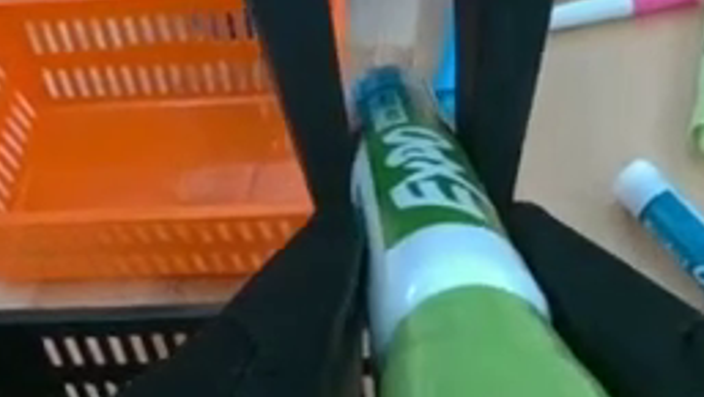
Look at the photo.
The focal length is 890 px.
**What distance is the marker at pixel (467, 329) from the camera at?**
roughly 7.0cm

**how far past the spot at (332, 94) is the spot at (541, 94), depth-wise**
roughly 25.3cm

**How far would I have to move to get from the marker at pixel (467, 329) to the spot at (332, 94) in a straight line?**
roughly 5.9cm

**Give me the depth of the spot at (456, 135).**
roughly 12.7cm

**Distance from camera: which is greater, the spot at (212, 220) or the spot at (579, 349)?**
the spot at (212, 220)

